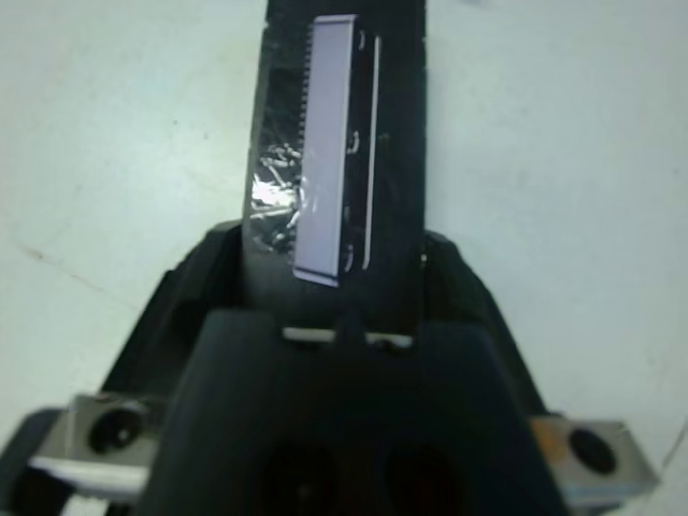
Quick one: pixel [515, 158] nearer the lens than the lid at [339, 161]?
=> no
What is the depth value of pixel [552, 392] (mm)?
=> about 116 mm
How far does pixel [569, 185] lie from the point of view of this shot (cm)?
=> about 12.6 cm
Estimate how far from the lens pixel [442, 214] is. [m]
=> about 0.122 m
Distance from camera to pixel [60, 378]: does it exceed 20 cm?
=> no
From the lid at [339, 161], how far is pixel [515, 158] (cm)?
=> about 7.7 cm
